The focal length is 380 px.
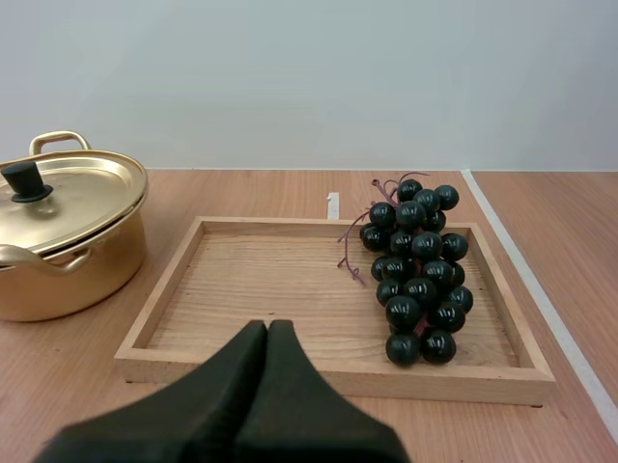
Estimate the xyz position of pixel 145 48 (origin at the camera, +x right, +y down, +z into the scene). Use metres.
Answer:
(-0.183, -0.205, 0.408)

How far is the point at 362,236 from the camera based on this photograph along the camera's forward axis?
0.313 meters

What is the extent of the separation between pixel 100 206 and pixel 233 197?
16.4 centimetres

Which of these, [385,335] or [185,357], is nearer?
[185,357]

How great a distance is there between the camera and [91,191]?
0.995 ft

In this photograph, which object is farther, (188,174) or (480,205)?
(188,174)

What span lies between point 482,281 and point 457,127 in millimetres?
219

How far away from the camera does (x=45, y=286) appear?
0.842ft

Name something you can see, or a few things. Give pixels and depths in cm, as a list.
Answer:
- grapes (417,270): 25.9 cm
- tray (240,288): 29.9 cm

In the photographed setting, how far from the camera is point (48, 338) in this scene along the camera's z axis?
273mm

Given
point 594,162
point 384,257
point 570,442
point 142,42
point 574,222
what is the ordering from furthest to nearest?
point 594,162, point 142,42, point 574,222, point 384,257, point 570,442

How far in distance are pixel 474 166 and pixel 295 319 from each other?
327 mm

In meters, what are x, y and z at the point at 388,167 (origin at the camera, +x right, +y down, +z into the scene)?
(0.098, -0.086, 0.476)

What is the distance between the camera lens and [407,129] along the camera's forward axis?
0.444 meters

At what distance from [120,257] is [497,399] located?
28.4 cm

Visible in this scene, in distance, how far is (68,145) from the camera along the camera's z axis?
48.6cm

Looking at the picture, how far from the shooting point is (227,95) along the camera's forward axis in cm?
43.4

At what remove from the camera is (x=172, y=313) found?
0.279 meters
